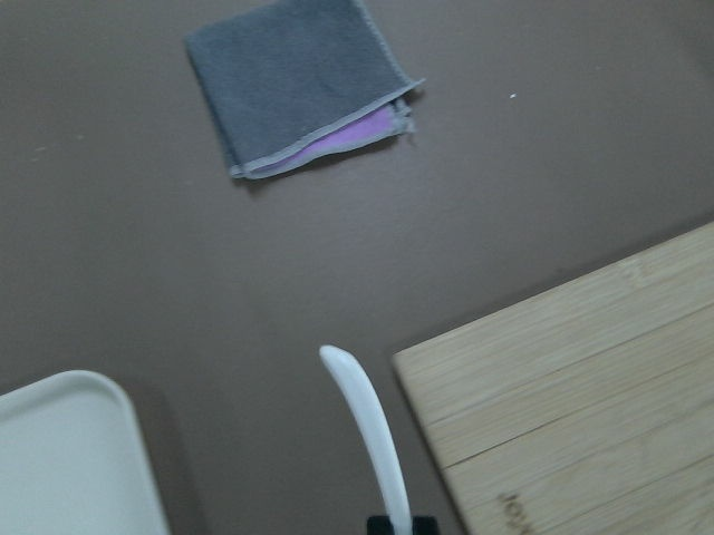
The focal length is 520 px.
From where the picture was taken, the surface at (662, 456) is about 26 cm away.
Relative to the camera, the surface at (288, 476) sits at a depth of 28 cm.
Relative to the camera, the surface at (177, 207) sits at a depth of 33 cm.
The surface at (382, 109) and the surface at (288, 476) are 23 cm apart.
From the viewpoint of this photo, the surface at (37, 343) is 30 cm away.
